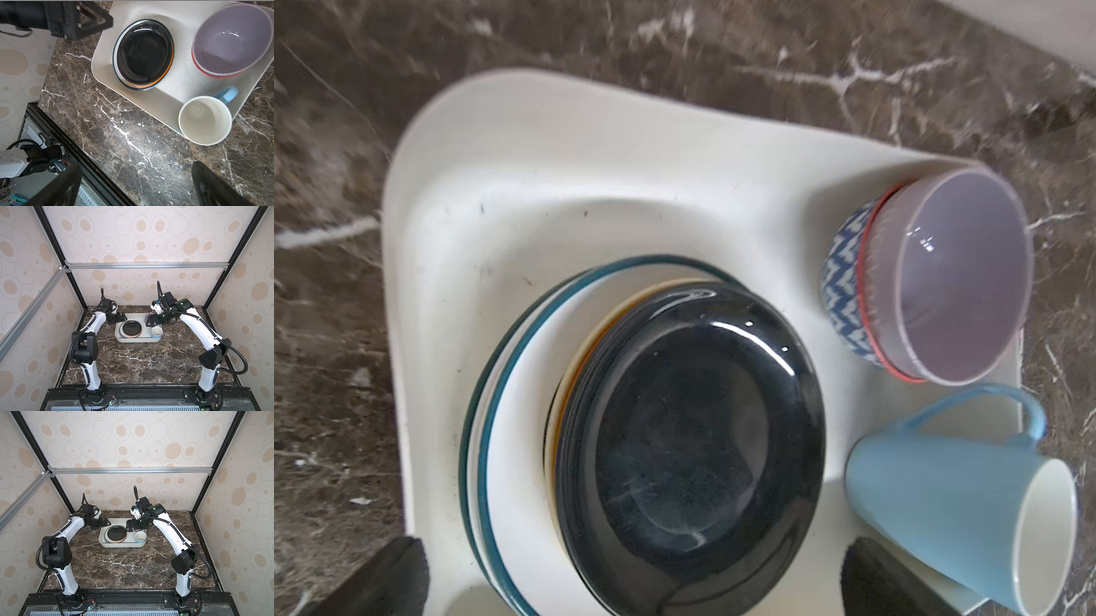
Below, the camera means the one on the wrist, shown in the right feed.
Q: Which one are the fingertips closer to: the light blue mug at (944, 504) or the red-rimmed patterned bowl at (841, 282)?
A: My pick is the red-rimmed patterned bowl.
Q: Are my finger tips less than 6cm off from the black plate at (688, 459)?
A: Nope.
